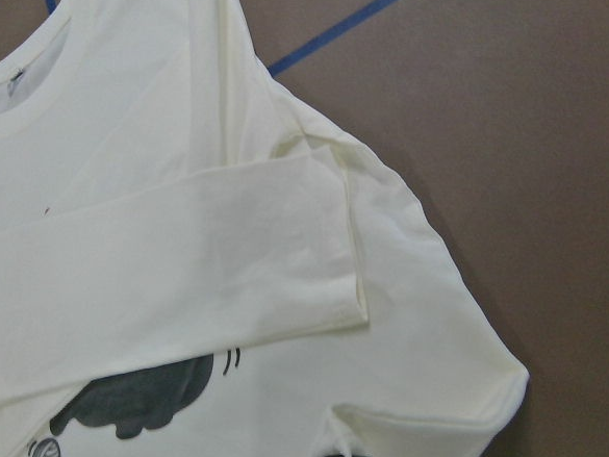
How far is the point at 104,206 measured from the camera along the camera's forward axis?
38.0cm

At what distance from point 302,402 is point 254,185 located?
144 millimetres

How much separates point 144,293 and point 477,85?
26.8cm

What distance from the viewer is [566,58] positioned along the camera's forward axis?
290mm

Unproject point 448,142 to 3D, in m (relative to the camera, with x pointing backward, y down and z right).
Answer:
(-0.304, -0.055, 0.091)

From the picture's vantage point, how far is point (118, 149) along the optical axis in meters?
0.393

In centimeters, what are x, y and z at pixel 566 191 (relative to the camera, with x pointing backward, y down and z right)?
(-27.5, -2.2, 15.0)

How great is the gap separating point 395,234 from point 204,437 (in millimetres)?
179

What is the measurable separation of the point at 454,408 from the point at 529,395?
0.041 m

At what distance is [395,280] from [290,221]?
7.9 cm

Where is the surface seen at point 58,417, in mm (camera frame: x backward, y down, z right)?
(-354, 139, -180)

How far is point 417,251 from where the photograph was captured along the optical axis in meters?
0.287

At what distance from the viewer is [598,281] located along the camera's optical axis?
0.853 ft

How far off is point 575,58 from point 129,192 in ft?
1.052

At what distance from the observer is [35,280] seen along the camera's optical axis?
38.9 centimetres

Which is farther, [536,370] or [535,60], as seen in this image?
[535,60]

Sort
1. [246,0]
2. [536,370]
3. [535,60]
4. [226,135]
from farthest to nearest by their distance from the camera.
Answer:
[246,0] > [226,135] > [535,60] > [536,370]

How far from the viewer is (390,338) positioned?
0.931ft

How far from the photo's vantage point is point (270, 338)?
1.012 feet

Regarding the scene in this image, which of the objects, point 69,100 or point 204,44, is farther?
point 69,100

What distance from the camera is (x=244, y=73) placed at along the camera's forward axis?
1.174 feet

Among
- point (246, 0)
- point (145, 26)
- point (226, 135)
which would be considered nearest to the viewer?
point (226, 135)

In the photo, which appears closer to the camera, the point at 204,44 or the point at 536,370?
the point at 536,370
